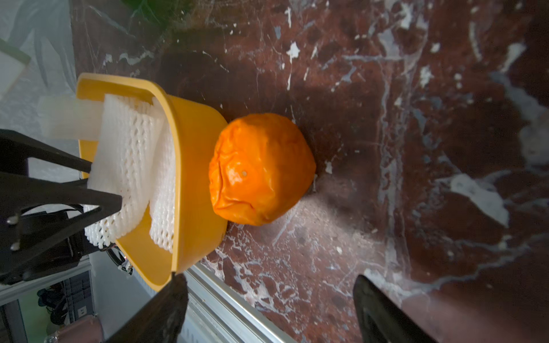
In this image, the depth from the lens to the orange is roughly 0.102 m.
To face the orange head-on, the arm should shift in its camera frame up.
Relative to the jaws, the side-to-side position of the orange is 0.004 m to the left.
